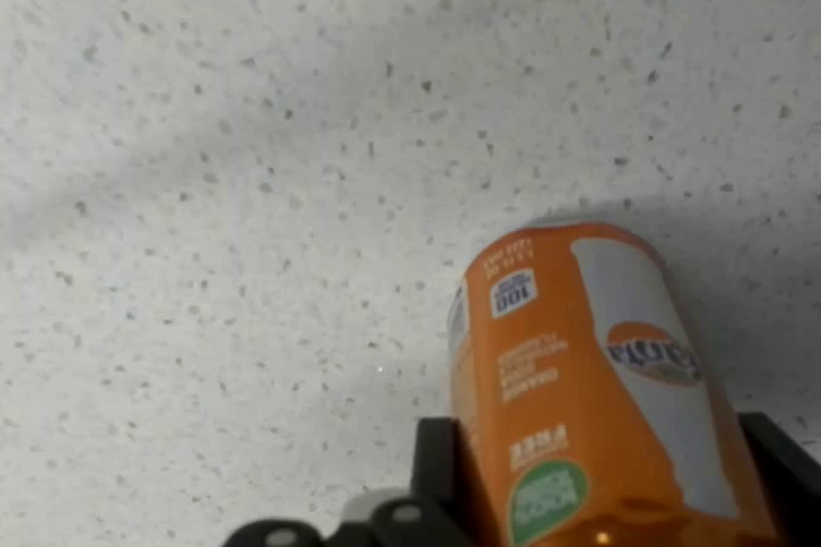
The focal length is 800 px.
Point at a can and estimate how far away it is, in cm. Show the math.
Location: (581, 381)
Edge pixels: (472, 509), (730, 405)
Apparent size = sqrt((730 - 472)^2 + (509 - 405)^2) = 278 px
Actual size ≈ 5.1 cm
Depth = focal length * actual size / apparent size = 800 * 5.1 / 278 = 14.7 cm
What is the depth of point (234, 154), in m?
0.187
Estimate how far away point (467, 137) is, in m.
0.187
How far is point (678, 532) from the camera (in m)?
0.117
